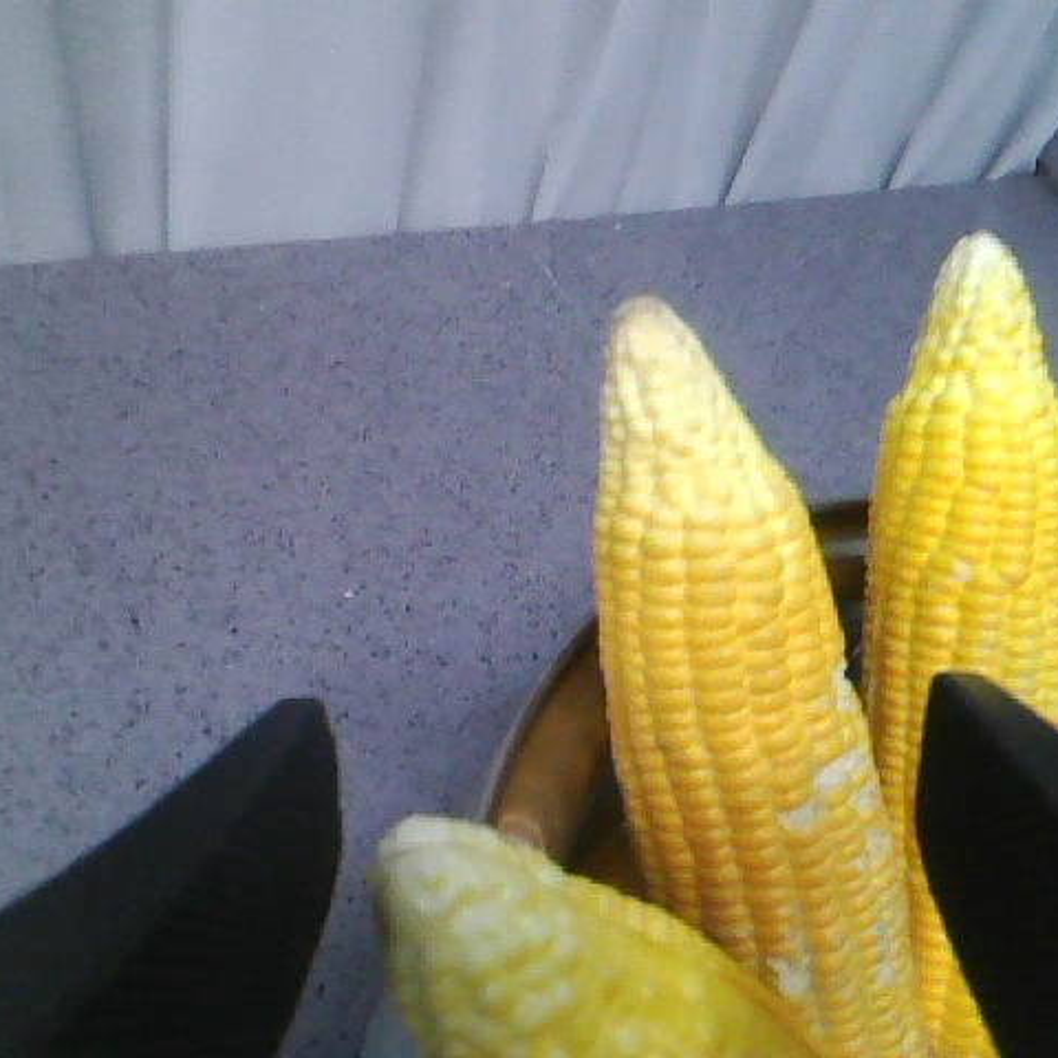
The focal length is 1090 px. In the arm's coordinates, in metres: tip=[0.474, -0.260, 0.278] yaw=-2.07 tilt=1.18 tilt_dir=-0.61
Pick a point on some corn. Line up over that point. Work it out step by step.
Corn: pixel (739, 728)
Spot straight below the gripper: below the image
Offset right in the image ≈ 0.033 m
Offset up in the image ≈ 0.036 m
Image right, in the arm's axes = (cos(yaw), sin(yaw)) = (cos(-2.07), sin(-2.07)) = (-0.479, -0.878)
Image up, in the arm's axes = (-sin(yaw), cos(yaw)) = (0.878, -0.479)
Move = offset right × image right + offset up × image up = 0.033 × (-0.479, -0.878) + 0.036 × (0.878, -0.479) = (0.016, -0.046) m
Target = tip + move = (0.474, -0.260) + (0.016, -0.046) = (0.490, -0.306) m
Distance to move = √(0.016² + (-0.046)²) = 0.049 m
Lined up before moving (within 0.02 m)? 0.049 ≥ 0.02, so no
